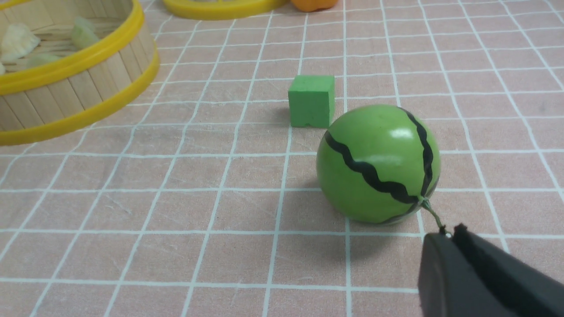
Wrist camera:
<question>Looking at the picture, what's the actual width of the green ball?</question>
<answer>7.5 cm.</answer>
